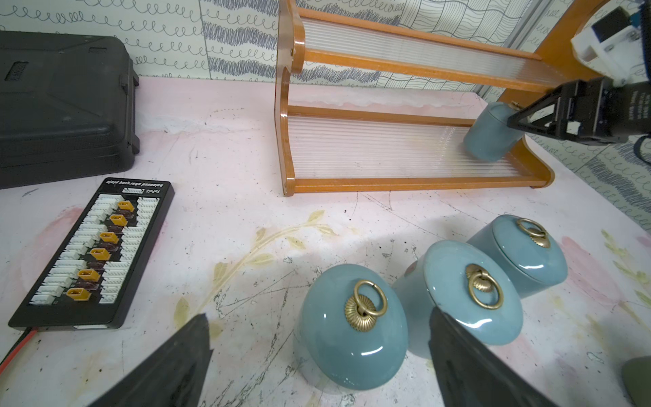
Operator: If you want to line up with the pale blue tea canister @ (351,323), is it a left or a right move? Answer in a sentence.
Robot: Measured against the claw, the pale blue tea canister @ (351,323) lies right.
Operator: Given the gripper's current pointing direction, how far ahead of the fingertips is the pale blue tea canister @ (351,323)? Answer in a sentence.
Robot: Measured along the approach axis, the fingertips are short of the pale blue tea canister @ (351,323) by 0.034 metres.
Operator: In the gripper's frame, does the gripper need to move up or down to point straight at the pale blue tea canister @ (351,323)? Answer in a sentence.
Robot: In the gripper's frame, pointing straight at the pale blue tea canister @ (351,323) requires the gripper to move down.
